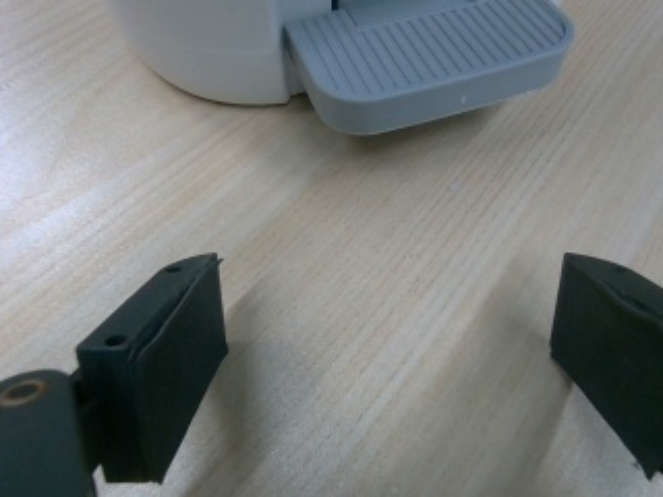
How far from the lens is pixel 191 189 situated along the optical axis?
130 millimetres

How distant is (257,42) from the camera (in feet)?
0.411

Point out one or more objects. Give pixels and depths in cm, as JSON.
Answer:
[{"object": "ribbed pedal", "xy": [429, 63], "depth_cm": 11.1}]

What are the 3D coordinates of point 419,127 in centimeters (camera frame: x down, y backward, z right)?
(-3.8, -14.0, 2.8)

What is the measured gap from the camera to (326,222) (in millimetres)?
123

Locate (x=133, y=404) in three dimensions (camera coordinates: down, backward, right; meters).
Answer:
(0.021, -0.062, -0.027)

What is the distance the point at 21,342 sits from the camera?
110 millimetres

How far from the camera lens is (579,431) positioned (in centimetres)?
9.5

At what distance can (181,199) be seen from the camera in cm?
12.9

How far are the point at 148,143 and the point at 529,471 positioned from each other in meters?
0.134

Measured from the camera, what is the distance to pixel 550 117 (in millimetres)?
141

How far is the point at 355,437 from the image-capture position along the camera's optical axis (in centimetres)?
9.6

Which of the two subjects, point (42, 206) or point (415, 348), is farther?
point (42, 206)

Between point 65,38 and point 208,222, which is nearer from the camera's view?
point 208,222

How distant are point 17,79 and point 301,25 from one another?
10.4 cm

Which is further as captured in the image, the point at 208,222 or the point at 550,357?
the point at 208,222

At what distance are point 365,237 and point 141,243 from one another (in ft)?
0.196

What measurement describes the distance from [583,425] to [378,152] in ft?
0.291
